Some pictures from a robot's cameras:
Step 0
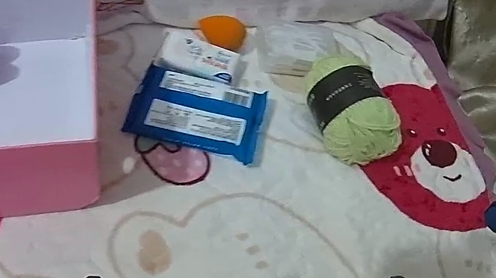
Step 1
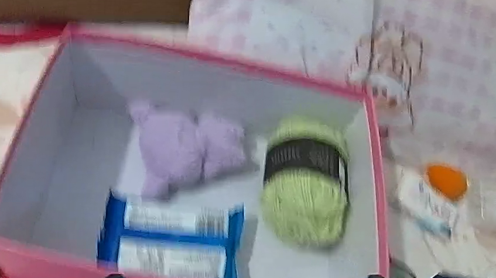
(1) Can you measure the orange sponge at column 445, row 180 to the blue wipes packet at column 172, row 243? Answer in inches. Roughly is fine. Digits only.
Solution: 13
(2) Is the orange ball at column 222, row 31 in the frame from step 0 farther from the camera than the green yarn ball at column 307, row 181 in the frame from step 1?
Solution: Yes.
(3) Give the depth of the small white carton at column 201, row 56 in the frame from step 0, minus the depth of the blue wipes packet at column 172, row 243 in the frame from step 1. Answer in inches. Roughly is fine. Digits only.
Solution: 3
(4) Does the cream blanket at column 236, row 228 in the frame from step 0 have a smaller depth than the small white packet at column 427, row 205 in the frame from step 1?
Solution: Yes.
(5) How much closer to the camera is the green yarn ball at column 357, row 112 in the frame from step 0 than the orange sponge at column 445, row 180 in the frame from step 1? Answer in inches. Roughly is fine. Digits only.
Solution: 3
